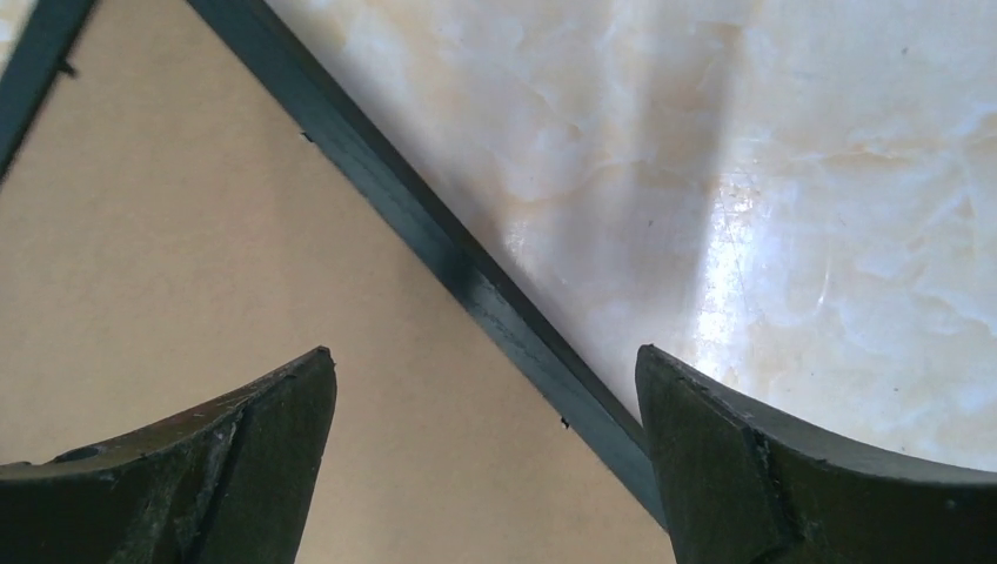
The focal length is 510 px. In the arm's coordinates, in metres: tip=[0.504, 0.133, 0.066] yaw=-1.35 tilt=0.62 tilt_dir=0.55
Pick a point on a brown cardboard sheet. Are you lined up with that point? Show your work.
Brown cardboard sheet: at (202, 257)
Going straight down, the gripper lands at: (510, 313)
Error right in the picture ≈ -0.130 m
Error up in the picture ≈ 0.013 m
Picture right, in the arm's axes = (cos(yaw), sin(yaw)) = (cos(-1.35), sin(-1.35)) = (0.219, -0.976)
Picture up, in the arm's axes = (-sin(yaw), cos(yaw)) = (0.976, 0.219)
Move = error right · picture right + error up · picture up = -0.130 · (0.219, -0.976) + 0.013 · (0.976, 0.219) = (-0.016, 0.130) m
Goal = tip + move = (0.504, 0.133) + (-0.016, 0.130) = (0.488, 0.263) m
Distance to move = √((-0.016)² + 0.130²) = 0.131 m
Lined up (within 0.02 m)? 0.131 ≥ 0.02, so no
